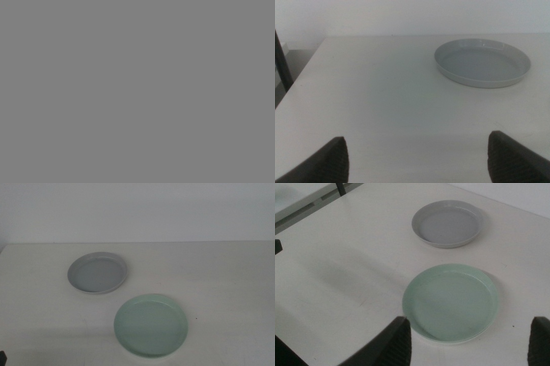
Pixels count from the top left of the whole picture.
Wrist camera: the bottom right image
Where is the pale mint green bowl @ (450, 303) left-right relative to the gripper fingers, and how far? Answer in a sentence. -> The lateral shift required before the jaws line up with the pale mint green bowl @ (450, 303) is 0.016 metres to the left.
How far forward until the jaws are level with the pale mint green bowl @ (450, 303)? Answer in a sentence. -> Depth-wise, along the approach, the pale mint green bowl @ (450, 303) lies in front of the fingers by 0.381 metres.
